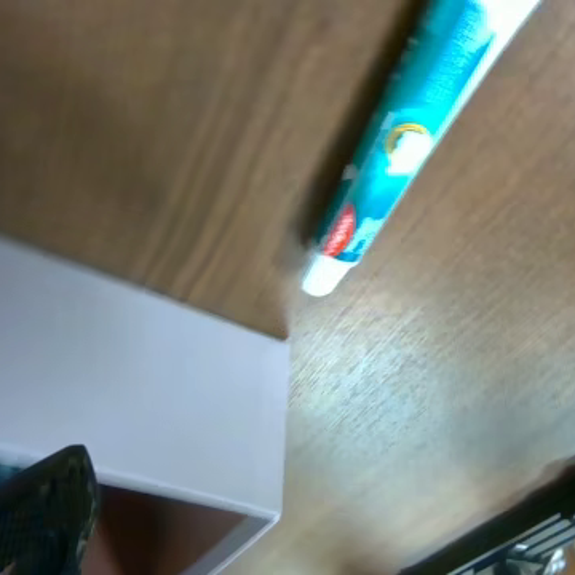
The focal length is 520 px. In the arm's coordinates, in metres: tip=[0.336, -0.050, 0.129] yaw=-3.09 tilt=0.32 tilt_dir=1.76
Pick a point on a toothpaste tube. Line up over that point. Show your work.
Toothpaste tube: pixel (465, 32)
Going straight down, the gripper lands at: (331, 133)
Offset right in the image ≈ 0.042 m
Offset up in the image ≈ 0.039 m
Image right, in the arm's axes = (cos(yaw), sin(yaw)) = (cos(-3.09), sin(-3.09)) = (-0.999, -0.052)
Image up, in the arm's axes = (-sin(yaw), cos(yaw)) = (0.052, -0.999)
Move = offset right * image right + offset up * image up = 0.042 * (-0.999, -0.052) + 0.039 * (0.052, -0.999) = (-0.040, -0.041) m
Target = tip + move = (0.336, -0.050) + (-0.040, -0.041) = (0.296, -0.091) m
Length of the move = sqrt((-0.040)^2 + (-0.041)^2) = 0.057 m
Lined up to begin with (within 0.02 m)? 0.057 >= 0.02, so no
